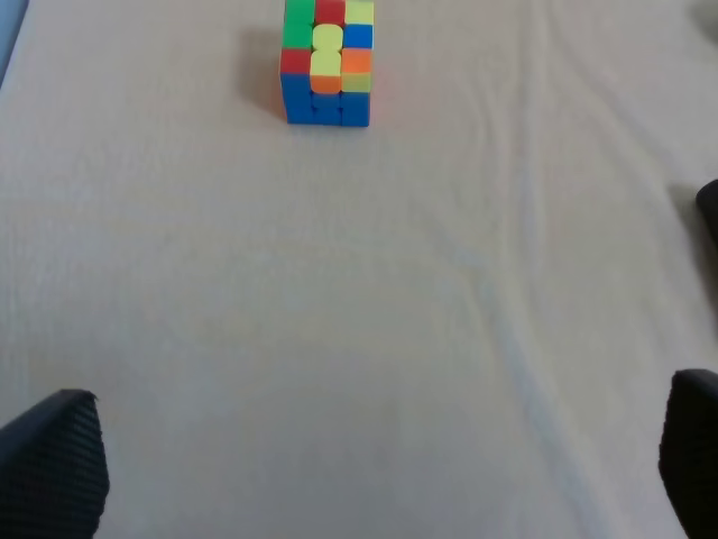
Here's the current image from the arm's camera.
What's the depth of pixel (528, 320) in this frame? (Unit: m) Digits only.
0.420
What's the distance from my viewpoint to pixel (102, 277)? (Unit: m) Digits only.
0.426
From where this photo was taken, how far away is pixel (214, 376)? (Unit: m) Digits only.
0.404
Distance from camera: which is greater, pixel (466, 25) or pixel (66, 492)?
pixel (466, 25)
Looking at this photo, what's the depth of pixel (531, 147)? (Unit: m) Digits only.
0.464
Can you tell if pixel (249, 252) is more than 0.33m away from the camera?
Yes.
